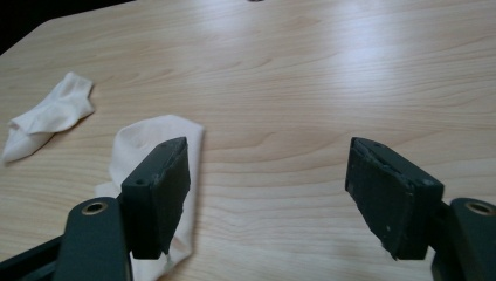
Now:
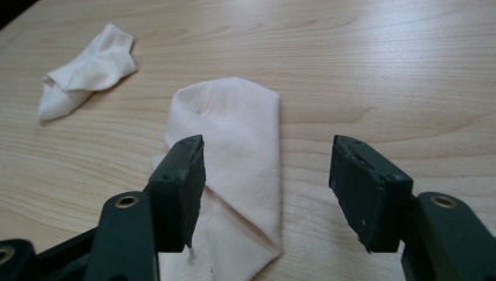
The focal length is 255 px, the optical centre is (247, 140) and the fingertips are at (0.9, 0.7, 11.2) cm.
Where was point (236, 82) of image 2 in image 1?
[170, 119]
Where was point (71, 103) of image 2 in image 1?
[34, 144]
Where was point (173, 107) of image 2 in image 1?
[116, 143]
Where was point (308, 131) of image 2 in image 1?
[223, 155]
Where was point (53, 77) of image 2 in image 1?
[17, 122]
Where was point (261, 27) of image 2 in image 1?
[198, 69]
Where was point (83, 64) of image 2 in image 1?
[45, 109]
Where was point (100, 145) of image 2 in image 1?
[57, 180]
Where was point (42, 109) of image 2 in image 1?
[7, 151]
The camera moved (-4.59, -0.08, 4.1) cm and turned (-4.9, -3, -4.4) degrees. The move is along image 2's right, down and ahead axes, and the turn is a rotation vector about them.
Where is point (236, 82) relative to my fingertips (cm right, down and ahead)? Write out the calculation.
Same point in image 1: (170, 119)
Lens distortion: small
Corrected for the turn = (170, 119) rotated by (4.9, 3, 4.4) degrees = (186, 92)
Shift in x = 186 − 236 = -50 px
Pixels from centre = 186 − 247 = -61 px
Depth = (focal length × move right − pixels from centre × move ahead) ÷ shift = (255 × (-4.59) − (-61) × 4.1) ÷ (-50) = (-1170.45 − (-250.1)) ÷ (-50) = -920.35 ÷ (-50) = 18.4 cm
Right of the camera = (x − centre x) × depth ÷ focal length = (236 − 247) × 18.4 ÷ 255 = -0.8 cm
Down from the camera = (y − centre y) × depth ÷ focal length = (82 − 140) × 18.4 ÷ 255 = -4.2 cm
Offset = (right, down, depth) − fingertips = (-0.8, -4.2, 18.4) − (0.9, 0.7, 11.2) = (-1.7, -4.9, 7.2) cm
Between the fingers? no
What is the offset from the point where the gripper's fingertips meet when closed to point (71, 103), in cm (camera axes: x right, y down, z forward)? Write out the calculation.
Same point in image 1: (34, 144)
Lens distortion: small, but there's too little parallax to triangulate reliably
Depth by eye ≈ 23.4 cm
Right of the camera = (x − centre x) × depth ÷ focal length = (71 − 247) × 23.4 ÷ 255 = -16.2 cm
Down from the camera = (y − centre y) × depth ÷ focal length = (103 − 140) × 23.4 ÷ 255 = -3.4 cm
Offset = (right, down, depth) − fingertips = (-16.2, -3.4, 23.4) − (0.9, 0.7, 11.2) = (-17.1, -4.1, 12.2) cm
Between the fingers? no
